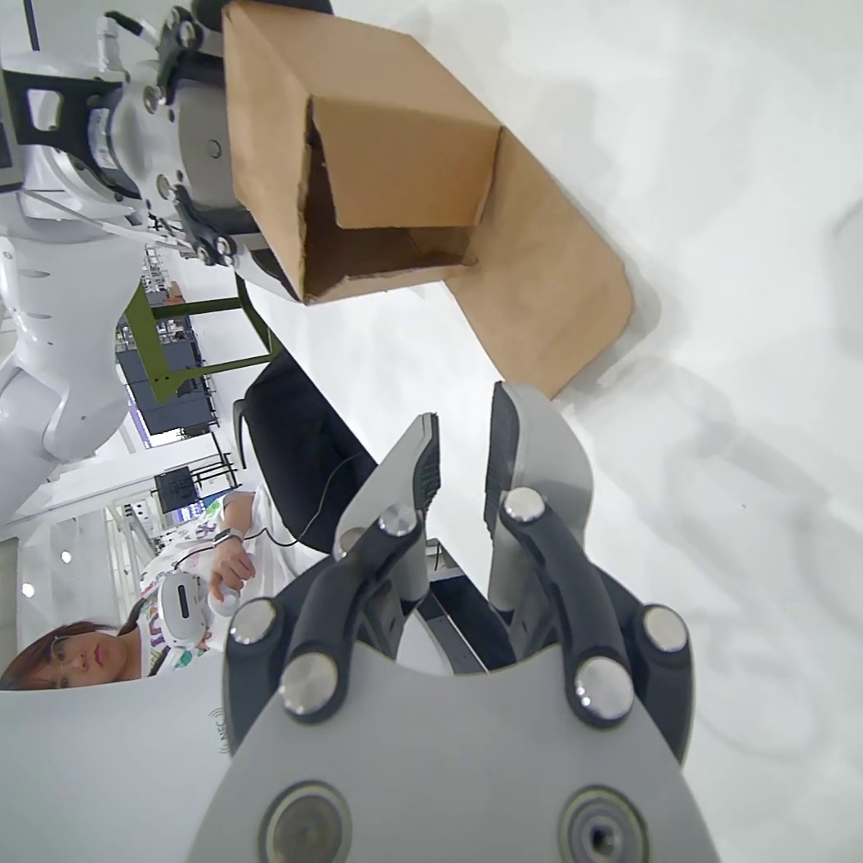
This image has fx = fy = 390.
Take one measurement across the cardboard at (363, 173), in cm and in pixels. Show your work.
True size ~ 18.5 cm
Edges: (224, 36), (570, 377)
Size in the image = sqrt((570 - 224)**2 + (377 - 36)**2) = 486 px
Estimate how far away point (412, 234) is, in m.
0.20
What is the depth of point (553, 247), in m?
0.15
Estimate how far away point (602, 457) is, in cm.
17.1
